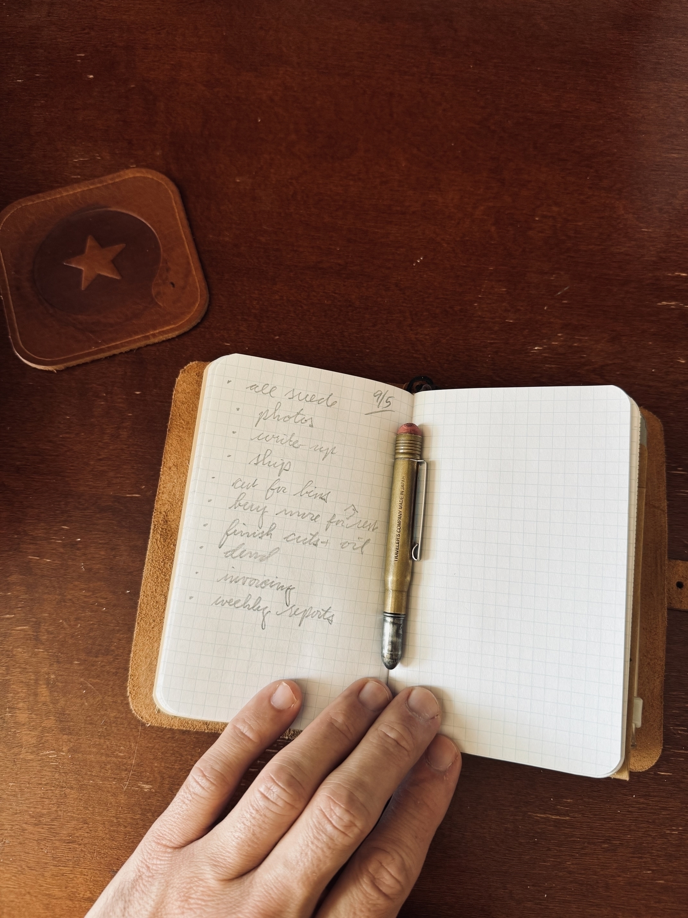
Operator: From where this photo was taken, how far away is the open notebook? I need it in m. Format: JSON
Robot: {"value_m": 0.270}
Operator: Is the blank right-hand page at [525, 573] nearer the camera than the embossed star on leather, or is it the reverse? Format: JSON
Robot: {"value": "blank right-hand page"}
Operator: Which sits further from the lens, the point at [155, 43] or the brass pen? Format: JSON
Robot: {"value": "point at [155, 43]"}
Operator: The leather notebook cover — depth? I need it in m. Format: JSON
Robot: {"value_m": 0.290}
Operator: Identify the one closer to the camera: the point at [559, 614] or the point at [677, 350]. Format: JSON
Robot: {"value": "point at [559, 614]"}
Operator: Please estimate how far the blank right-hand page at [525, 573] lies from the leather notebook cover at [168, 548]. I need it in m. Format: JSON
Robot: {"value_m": 0.139}
